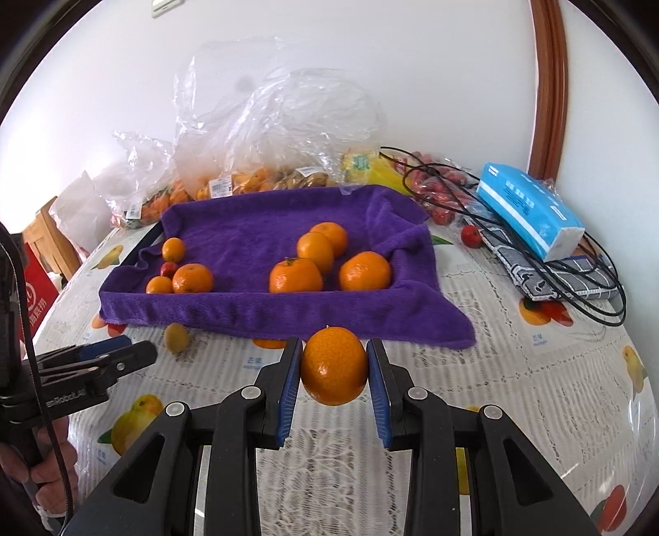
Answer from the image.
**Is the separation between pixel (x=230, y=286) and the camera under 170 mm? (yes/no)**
No.

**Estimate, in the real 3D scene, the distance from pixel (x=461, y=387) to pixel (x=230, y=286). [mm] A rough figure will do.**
Approximately 225 mm.

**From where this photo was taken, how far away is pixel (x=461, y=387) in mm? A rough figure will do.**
Approximately 155 mm.

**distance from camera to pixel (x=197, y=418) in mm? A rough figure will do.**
Approximately 66 mm.

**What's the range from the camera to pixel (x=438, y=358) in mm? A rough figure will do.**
Approximately 176 mm.

